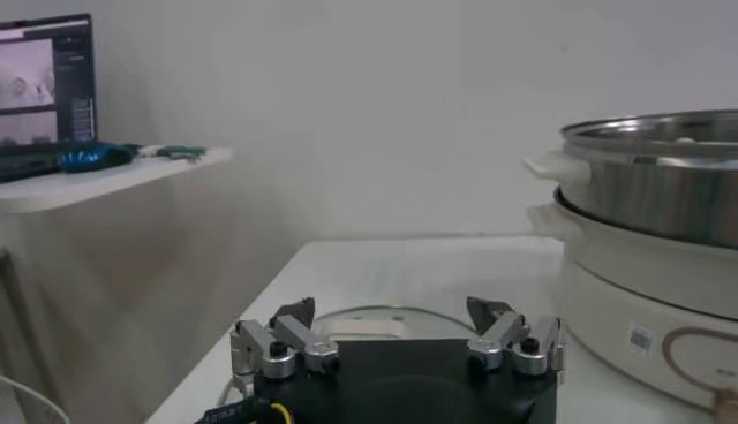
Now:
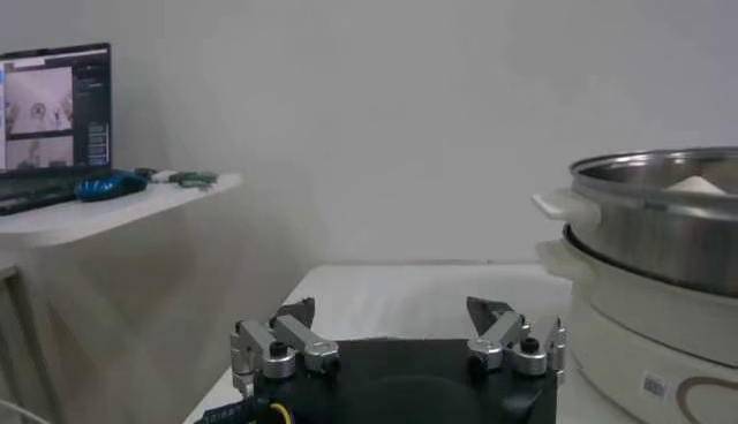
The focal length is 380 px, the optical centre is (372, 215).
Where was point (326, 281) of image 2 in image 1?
[319, 259]
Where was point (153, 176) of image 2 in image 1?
[140, 150]
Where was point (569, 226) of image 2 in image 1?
[559, 188]
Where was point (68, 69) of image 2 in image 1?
[48, 42]
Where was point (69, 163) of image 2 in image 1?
[53, 139]
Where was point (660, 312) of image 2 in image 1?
[647, 267]
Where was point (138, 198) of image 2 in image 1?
[125, 170]
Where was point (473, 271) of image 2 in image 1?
[465, 243]
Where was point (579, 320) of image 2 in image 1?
[568, 282]
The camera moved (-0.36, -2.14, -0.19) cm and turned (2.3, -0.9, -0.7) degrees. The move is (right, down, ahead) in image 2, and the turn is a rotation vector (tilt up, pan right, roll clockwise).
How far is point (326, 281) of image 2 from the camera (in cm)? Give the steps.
Same point in image 1: (319, 259)
Lens distortion: small
With the camera's turn undone = (319, 259) rotated by (-2.3, 0.9, 0.7) degrees = (324, 274)
Parallax in y = 274 - 281 = -7 px, too small to triangulate
Depth by eye: about 70.5 cm
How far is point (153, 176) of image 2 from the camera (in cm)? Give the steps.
Same point in image 1: (140, 150)
Lens distortion: small
With the camera's turn undone = (140, 150) rotated by (-2.3, 0.9, 0.7) degrees = (150, 163)
Parallax in y = 163 - 176 = -13 px
Pixels from centre = 163 - 215 = -52 px
Depth = (focal length * move down - pixels from centre * move ahead) / parallax = (380 * (-2.14) - (-52) * (-0.19)) / (-13) = (-813.2 - 9.88) / (-13) = -823.08 / (-13) = 63.3 cm
